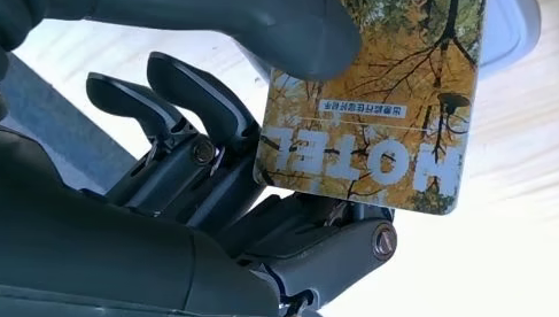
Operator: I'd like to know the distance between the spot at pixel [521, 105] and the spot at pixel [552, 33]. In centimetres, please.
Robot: 3.4
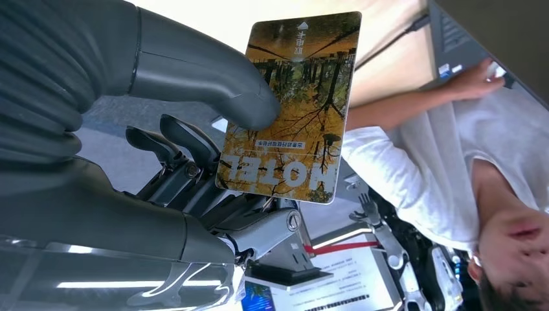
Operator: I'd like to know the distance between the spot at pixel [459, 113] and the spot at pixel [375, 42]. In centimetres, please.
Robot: 30.1
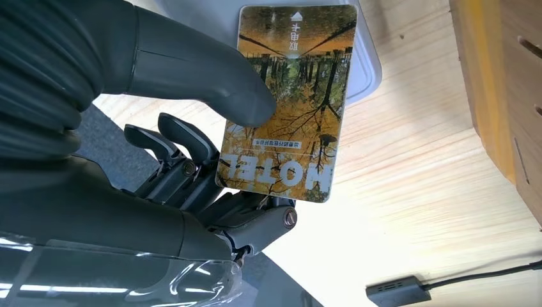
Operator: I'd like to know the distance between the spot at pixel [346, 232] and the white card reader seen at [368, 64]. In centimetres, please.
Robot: 20.8
